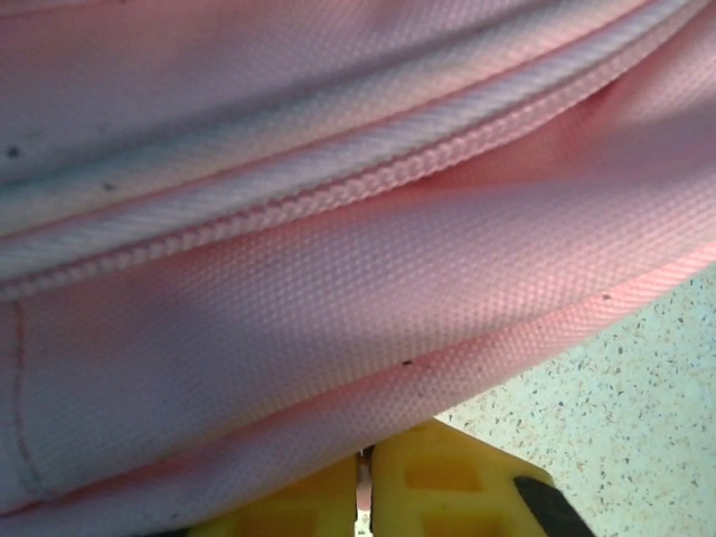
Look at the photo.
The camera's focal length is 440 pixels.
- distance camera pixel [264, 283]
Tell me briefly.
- Roughly 56 mm from the viewpoint.
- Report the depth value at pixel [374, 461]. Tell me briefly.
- That's 67 mm.
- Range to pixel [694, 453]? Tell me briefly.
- Somewhere near 245 mm.
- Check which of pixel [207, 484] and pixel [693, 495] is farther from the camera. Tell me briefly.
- I'd go with pixel [693, 495].
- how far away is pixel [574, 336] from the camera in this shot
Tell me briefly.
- About 62 mm from the camera.
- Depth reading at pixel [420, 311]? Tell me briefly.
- The depth is 53 mm.
